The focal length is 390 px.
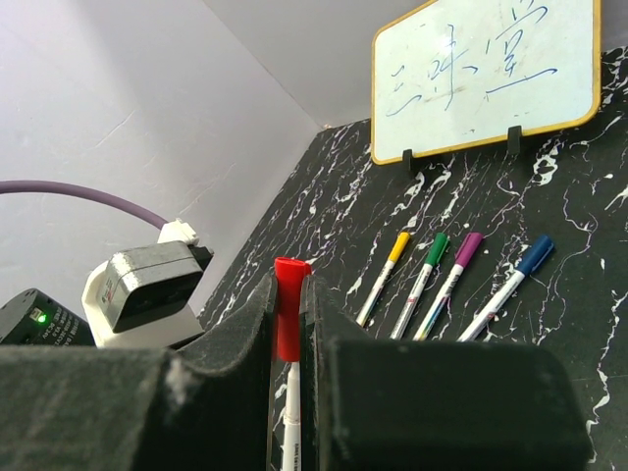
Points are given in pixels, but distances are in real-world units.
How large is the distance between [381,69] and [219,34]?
40.0cm

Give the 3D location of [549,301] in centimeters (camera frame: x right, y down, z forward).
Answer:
(19.6, 5.2, 32.0)

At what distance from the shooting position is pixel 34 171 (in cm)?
63.8

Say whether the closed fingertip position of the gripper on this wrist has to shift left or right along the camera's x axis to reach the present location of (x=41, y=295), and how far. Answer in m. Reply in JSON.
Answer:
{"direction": "left", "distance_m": 0.143}

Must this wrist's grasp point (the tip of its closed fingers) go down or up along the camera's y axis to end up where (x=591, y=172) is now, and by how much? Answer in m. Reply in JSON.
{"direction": "up", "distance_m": 0.081}

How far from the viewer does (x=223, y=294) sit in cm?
74.7

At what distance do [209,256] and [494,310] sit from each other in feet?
0.84

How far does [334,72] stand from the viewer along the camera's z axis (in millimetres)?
753

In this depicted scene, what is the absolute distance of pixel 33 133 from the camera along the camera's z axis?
0.63 m

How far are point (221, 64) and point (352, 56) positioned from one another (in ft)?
0.94

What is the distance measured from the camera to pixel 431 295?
40.8 centimetres

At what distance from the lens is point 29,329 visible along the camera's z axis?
201 millimetres

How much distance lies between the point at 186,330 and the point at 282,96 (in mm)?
761

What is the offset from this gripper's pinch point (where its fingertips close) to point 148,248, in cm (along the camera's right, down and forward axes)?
(-7.5, -1.2, 4.3)

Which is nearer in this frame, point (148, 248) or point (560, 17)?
point (148, 248)

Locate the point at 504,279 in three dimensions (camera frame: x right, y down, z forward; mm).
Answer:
(178, 37, 360)

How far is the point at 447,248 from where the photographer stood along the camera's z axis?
431 millimetres

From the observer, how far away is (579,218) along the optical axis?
34.5 centimetres

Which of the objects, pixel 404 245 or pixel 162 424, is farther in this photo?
pixel 404 245

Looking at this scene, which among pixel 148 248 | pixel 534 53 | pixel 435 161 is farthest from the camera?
pixel 435 161

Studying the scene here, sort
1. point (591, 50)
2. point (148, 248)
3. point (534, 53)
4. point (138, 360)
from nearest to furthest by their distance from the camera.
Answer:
point (138, 360) → point (148, 248) → point (591, 50) → point (534, 53)

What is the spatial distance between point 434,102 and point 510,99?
0.10 m

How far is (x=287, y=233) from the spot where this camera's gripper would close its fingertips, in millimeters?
573

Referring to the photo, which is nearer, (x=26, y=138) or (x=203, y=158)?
(x=26, y=138)

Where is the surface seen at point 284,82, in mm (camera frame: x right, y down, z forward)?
(-69, -352, 868)

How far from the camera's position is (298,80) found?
2.738 feet

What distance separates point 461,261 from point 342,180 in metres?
0.34
